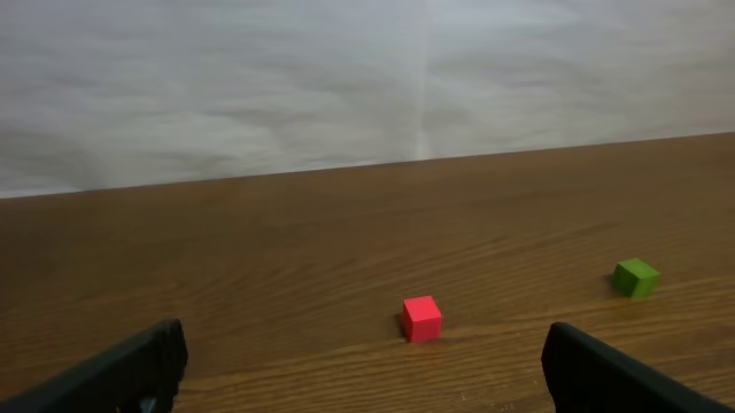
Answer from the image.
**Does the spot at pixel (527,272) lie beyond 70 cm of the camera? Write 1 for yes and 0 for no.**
0

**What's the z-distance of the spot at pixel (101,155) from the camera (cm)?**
54.7 cm

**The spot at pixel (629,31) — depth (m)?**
0.645 m

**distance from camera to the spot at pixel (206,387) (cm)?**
28.1 cm

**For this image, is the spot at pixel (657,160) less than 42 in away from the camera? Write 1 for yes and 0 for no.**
1

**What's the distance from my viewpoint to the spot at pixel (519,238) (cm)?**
45.7 cm

